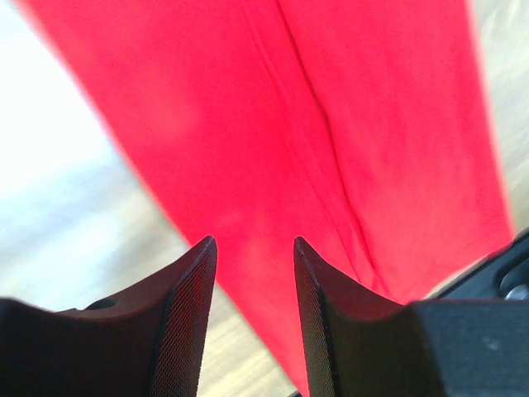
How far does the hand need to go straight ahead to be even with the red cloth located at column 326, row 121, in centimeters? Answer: Something like 9.5 cm.
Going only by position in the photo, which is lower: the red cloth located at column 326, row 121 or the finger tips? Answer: The finger tips are lower in the photo.
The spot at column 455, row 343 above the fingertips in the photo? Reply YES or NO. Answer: NO.
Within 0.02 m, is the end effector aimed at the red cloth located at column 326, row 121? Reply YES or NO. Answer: NO.
